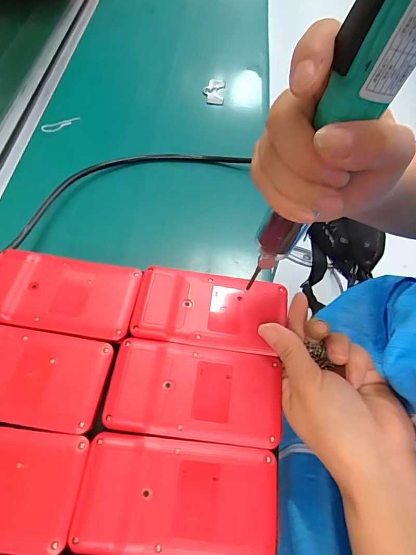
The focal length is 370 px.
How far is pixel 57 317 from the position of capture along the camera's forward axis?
0.289 meters

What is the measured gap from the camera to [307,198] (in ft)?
0.602

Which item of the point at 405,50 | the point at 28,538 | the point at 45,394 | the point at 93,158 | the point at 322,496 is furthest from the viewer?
the point at 93,158

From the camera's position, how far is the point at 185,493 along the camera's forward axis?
0.786 ft

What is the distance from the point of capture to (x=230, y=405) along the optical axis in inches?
10.37

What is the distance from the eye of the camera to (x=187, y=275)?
0.308 metres

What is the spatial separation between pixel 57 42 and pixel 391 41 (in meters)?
0.617

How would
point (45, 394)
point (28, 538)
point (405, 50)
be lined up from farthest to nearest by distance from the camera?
point (45, 394) → point (28, 538) → point (405, 50)

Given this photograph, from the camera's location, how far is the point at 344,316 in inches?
15.94

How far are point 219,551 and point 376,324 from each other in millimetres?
257

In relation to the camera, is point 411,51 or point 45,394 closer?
point 411,51

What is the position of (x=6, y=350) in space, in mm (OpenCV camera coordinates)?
(-143, 51, 276)

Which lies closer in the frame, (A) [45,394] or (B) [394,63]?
(B) [394,63]

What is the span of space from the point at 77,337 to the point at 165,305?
0.069 meters

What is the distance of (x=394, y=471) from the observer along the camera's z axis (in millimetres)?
212

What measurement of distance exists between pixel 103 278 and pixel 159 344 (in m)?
0.074

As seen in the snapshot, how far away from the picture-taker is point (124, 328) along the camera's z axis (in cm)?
28.5

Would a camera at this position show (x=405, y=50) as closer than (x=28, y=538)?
Yes

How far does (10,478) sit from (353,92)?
287mm

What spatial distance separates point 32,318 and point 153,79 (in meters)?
0.919

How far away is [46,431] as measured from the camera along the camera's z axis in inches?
10.04

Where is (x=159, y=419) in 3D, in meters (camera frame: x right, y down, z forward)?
(-0.032, 0.094, 0.257)

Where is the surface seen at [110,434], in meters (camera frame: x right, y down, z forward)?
(-0.063, 0.101, 0.252)
